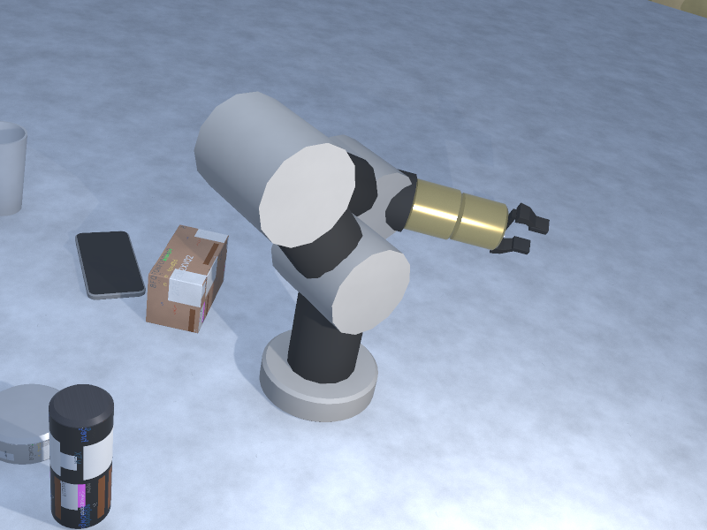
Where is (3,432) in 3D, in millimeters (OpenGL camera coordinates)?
(-332, -159, -814)

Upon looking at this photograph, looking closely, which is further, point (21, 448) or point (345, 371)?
point (345, 371)

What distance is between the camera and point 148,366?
0.979 m

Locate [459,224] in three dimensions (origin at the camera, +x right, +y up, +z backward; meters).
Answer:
(0.136, 0.051, -1.097)

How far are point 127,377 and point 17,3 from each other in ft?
4.159

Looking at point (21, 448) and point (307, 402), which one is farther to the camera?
point (307, 402)

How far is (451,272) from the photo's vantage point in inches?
49.73

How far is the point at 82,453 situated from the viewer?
0.725m

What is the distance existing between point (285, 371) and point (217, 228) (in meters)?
0.363

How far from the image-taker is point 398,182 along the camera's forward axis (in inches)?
42.04

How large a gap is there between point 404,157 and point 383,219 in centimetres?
50.3

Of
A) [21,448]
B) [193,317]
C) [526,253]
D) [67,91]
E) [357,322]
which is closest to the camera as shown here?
[21,448]

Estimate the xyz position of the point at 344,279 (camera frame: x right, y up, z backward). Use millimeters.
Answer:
(-9, -14, -841)

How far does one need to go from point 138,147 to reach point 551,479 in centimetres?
86.3

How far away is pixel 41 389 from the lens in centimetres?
87.0

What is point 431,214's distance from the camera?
42.90 inches

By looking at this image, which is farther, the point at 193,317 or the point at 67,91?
the point at 67,91

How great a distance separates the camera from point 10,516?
2.553 ft

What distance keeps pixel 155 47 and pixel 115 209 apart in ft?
2.263

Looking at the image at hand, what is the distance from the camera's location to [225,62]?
1.816 metres

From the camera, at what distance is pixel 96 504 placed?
0.768 metres

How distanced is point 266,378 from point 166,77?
92.8 centimetres

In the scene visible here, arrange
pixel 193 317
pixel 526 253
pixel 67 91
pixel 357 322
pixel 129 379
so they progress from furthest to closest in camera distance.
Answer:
pixel 67 91, pixel 526 253, pixel 193 317, pixel 129 379, pixel 357 322
